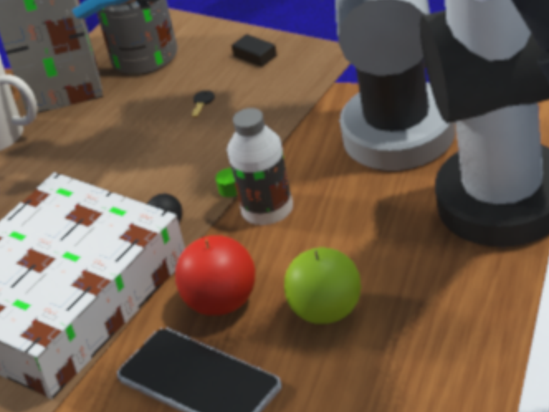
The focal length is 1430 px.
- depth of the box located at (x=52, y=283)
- 1.38 meters
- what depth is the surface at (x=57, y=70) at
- 1.67 meters
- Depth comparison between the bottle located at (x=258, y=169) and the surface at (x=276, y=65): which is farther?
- the surface at (x=276, y=65)
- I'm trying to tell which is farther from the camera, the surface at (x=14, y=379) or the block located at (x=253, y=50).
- the block located at (x=253, y=50)
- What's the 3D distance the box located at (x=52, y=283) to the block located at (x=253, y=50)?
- 0.45 meters
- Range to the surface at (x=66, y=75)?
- 1.68 meters
